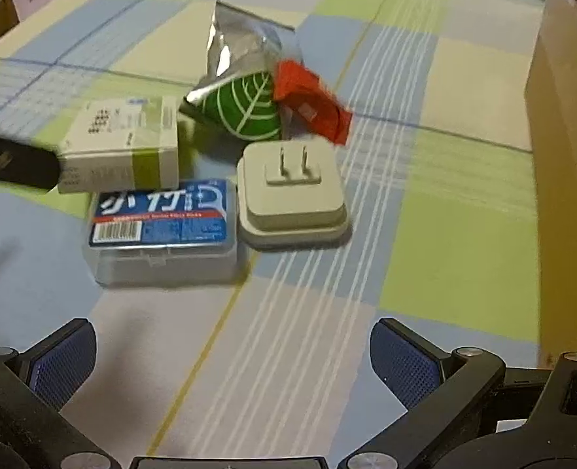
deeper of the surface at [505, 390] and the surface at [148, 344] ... The surface at [148, 344].
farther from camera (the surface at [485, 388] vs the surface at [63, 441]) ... The surface at [485, 388].
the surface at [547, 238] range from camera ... 27.4 cm.
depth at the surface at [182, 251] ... 25.3 cm.
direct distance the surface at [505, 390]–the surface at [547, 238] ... 22.1 cm.
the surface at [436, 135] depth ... 36.5 cm.
